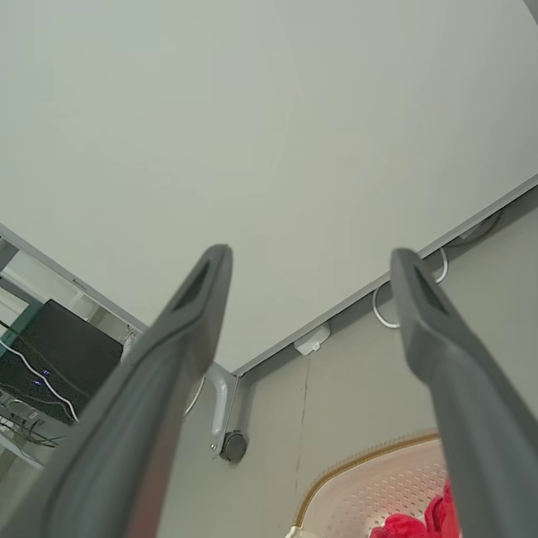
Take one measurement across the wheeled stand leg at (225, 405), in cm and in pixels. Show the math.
Physical size ≈ 21.3 cm
Opposite edges: (223, 369), (230, 461)
Size in the image = √((230 − 223)² + (461 − 369)²) = 92 px
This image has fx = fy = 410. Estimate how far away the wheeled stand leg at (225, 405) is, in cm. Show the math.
Distance = focal length × physical size ÷ size in the image = 410 × 21.3 ÷ 92 = 94.9 cm
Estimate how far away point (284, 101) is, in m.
0.668
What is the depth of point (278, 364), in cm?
107.0
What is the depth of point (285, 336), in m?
0.962
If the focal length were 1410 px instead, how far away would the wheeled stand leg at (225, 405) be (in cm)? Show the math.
Distance = focal length × physical size ÷ size in the image = 1410 × 21.3 ÷ 92 = 326.4 cm
